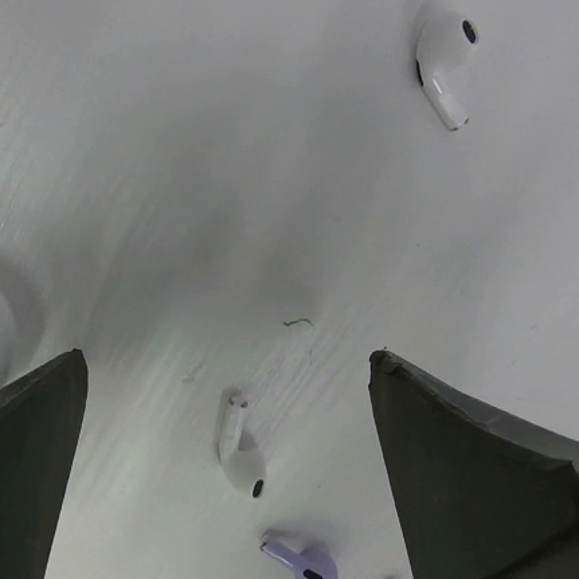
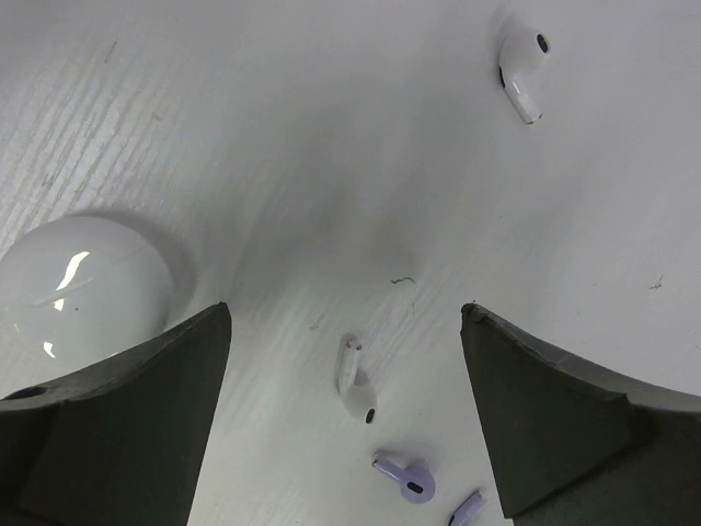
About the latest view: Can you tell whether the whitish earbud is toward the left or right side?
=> right
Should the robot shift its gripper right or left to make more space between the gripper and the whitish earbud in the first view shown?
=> left
